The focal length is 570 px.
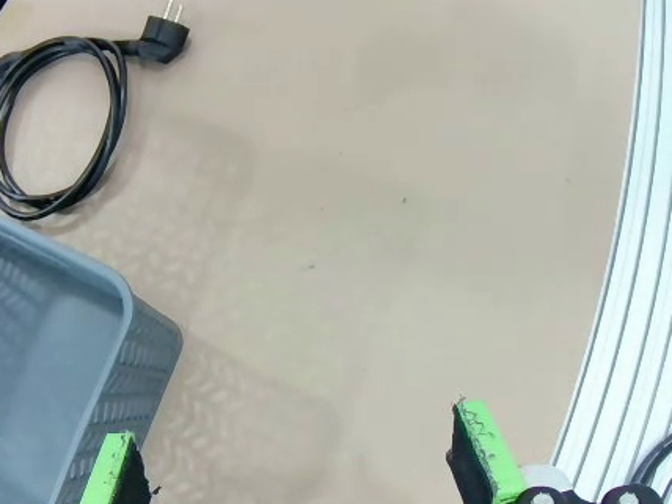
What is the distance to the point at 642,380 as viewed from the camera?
522mm

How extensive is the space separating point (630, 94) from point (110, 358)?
44.4 cm

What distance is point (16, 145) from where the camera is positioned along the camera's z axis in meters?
0.430

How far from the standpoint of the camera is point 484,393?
37.8 centimetres

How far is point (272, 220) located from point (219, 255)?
0.046m

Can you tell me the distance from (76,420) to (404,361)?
241mm

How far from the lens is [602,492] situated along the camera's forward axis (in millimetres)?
497

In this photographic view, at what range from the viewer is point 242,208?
16.17 inches

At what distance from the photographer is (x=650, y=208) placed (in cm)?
56.1

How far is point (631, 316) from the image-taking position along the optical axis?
53.7 centimetres

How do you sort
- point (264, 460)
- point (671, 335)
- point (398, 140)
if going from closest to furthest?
point (264, 460) < point (398, 140) < point (671, 335)

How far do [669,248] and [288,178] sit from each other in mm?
427

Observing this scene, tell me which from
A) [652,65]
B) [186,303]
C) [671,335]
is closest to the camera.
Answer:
[186,303]

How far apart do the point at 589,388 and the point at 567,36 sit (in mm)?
335

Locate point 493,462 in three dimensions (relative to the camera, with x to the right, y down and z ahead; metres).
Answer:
(0.033, 0.043, 0.108)

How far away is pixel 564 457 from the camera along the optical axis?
1.667 feet

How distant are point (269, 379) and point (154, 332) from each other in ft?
0.317

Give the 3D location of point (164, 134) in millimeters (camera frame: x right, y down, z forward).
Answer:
(-134, -93, 427)

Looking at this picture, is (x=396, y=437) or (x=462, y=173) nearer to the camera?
(x=396, y=437)

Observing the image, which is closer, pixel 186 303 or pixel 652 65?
pixel 186 303

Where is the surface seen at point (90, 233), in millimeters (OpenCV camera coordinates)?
(-188, -15, 409)

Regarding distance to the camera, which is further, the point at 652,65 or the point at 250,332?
the point at 652,65

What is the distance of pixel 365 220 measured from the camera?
1.336 ft
